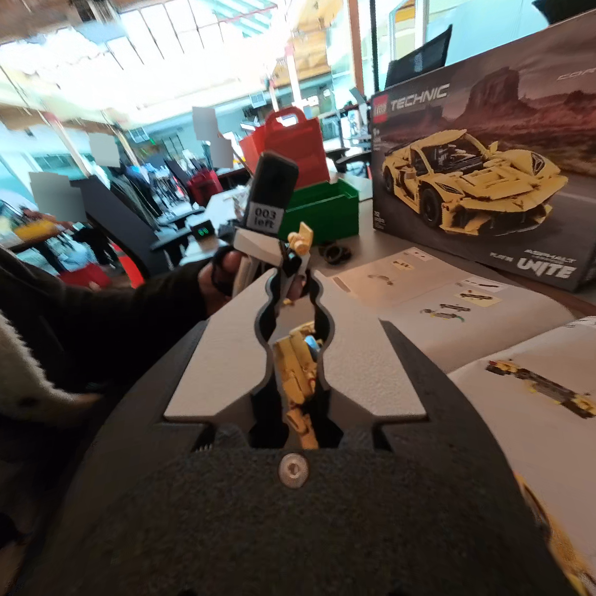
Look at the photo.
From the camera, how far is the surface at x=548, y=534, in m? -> 0.130 m
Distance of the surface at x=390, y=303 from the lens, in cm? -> 36.8 cm
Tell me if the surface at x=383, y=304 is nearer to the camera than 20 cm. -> No
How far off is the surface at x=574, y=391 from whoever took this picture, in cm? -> 20.4 cm
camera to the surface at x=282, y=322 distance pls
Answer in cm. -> 40.0 cm
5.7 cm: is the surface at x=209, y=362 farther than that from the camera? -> Yes
